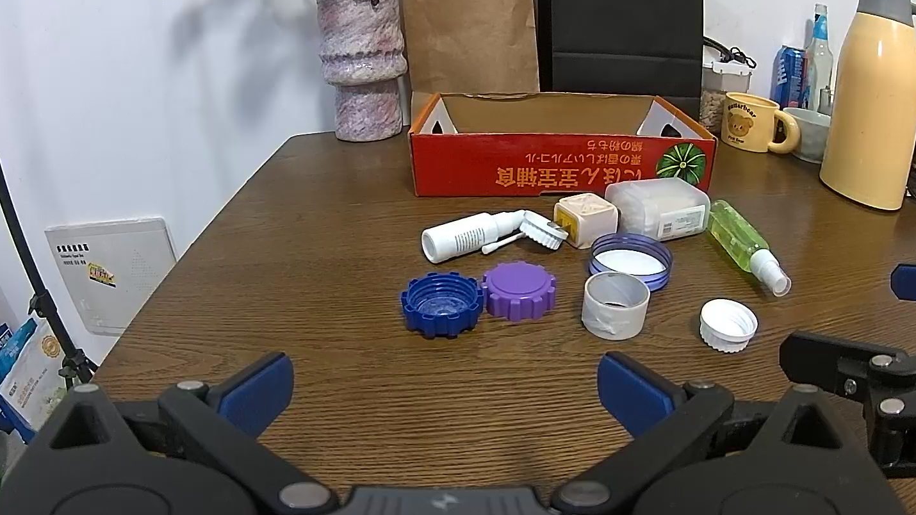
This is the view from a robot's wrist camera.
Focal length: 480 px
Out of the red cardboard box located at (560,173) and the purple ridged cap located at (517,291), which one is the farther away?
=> The red cardboard box is deeper.
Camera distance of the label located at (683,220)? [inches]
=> Estimated at 15 in.
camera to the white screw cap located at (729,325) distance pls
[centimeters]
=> That's 27 cm.
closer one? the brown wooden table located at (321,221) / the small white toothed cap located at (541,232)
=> That would be the small white toothed cap.
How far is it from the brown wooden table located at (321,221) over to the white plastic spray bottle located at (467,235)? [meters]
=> About 0.17 m apart.
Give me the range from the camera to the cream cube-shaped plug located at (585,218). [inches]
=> It's 15 in away.
